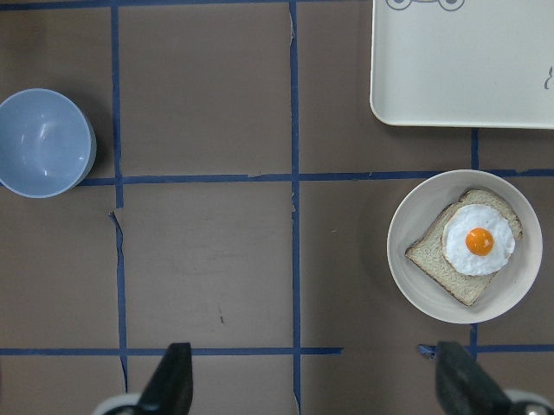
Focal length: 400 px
What's the distance from my viewpoint to the egg-topped slice @ (471, 247) (inches)? Digits only.
20.0
Tell me how far into the scene the point at (6, 169) sits, measured from the camera. I need it in inches. Digits only.
20.3
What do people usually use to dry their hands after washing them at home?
A towel.
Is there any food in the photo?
Yes, there is.
What distance is the point at (73, 332) from the camera at (inches)? Digits only.
21.8
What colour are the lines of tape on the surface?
The lines of tape are dark blue.
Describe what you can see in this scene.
A brown surface is divided into a grid by strips of dark blue tape. On it are a light blue bowl at the left, a white tray at the top right, and a round off-white dish holding a slice of bread with a fried egg at the right. Dark gripper fingers show at the bottom edge.
Quick check: how far is the point at (73, 332) from the point at (311, 270) (inches)? Digits only.
13.3
